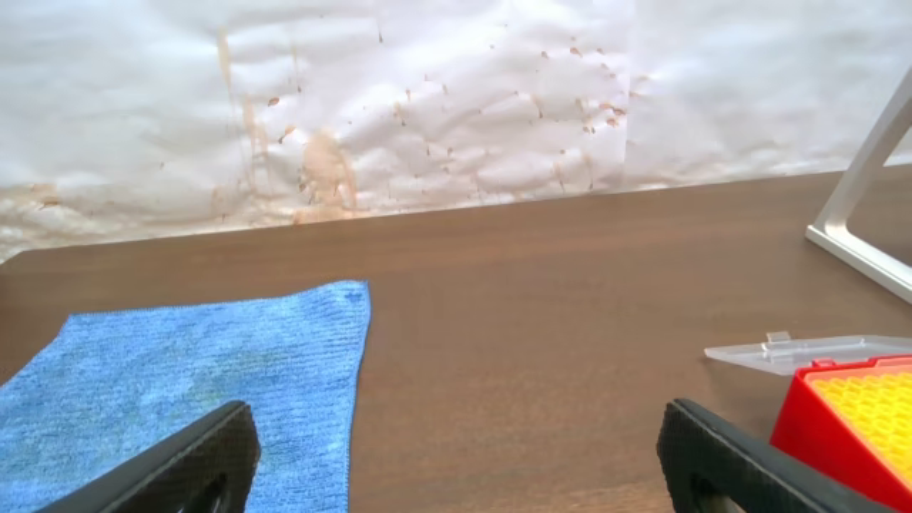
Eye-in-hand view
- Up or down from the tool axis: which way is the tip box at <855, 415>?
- Go down.
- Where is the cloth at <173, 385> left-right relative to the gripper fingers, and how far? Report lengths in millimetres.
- Estimate: 231 millimetres left.
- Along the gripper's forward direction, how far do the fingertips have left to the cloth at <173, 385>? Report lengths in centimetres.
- About 19.6 centimetres along the axis.
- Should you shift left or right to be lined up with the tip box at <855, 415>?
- From what I can see, right.
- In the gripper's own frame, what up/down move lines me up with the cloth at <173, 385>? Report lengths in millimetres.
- It's 180 millimetres down.
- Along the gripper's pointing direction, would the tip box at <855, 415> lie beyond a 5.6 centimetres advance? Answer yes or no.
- yes
